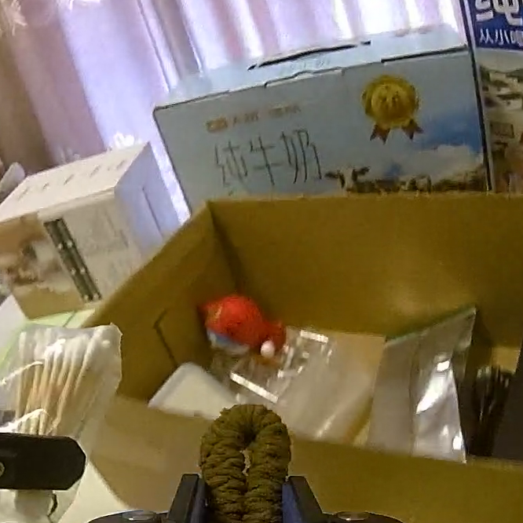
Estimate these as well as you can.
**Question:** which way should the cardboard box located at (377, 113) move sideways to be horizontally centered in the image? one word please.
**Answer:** Left

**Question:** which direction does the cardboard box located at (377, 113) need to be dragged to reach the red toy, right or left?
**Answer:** Left

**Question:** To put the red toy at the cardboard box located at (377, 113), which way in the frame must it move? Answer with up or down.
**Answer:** Up

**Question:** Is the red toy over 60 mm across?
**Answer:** No

